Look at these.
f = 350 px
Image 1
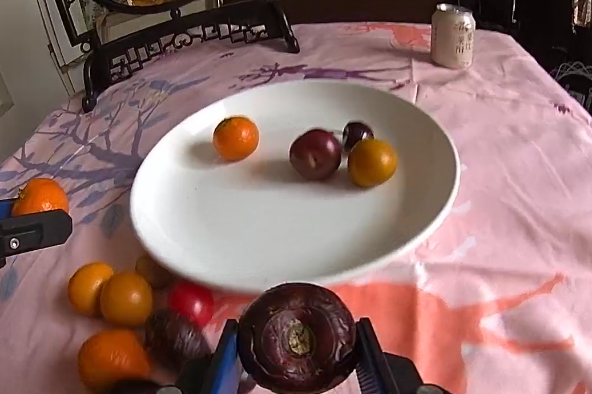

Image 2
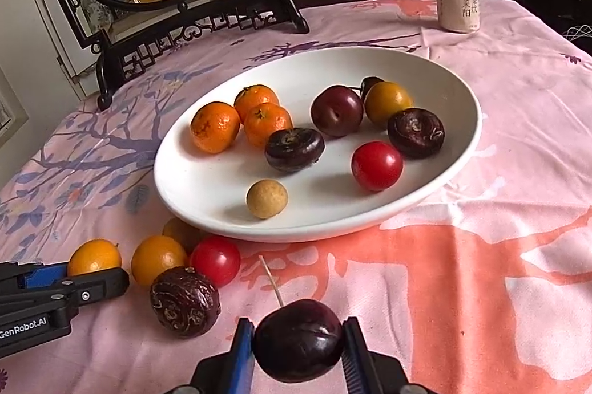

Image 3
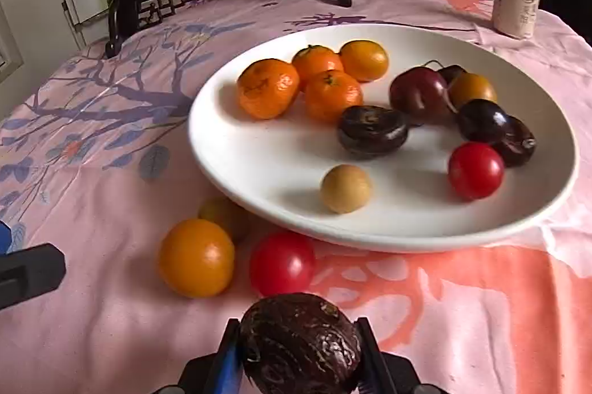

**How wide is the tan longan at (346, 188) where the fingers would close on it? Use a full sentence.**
The true width of the tan longan at (346, 188) is 2.5 cm.

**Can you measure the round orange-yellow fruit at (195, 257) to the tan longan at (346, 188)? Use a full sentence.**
A straight line from the round orange-yellow fruit at (195, 257) to the tan longan at (346, 188) would be 7.5 cm long.

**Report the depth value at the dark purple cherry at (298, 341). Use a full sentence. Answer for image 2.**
In camera coordinates, the dark purple cherry at (298, 341) has a depth of 10.7 cm.

